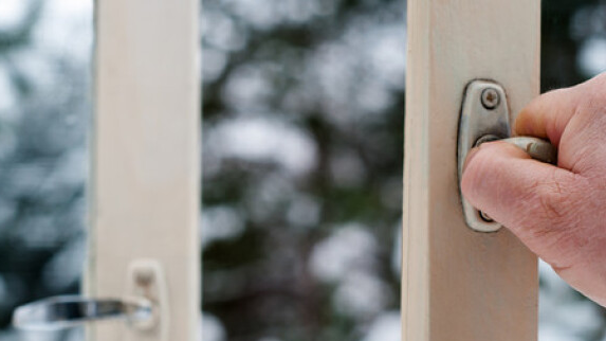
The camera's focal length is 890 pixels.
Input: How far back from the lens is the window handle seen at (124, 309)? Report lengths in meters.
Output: 0.598 meters, roughly.
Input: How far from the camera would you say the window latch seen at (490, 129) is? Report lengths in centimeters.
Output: That's 40.1 centimeters.
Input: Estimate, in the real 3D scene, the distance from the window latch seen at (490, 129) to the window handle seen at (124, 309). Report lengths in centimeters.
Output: I'd say 30.5 centimeters.
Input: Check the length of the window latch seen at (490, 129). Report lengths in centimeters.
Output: 6.7 centimeters end to end.
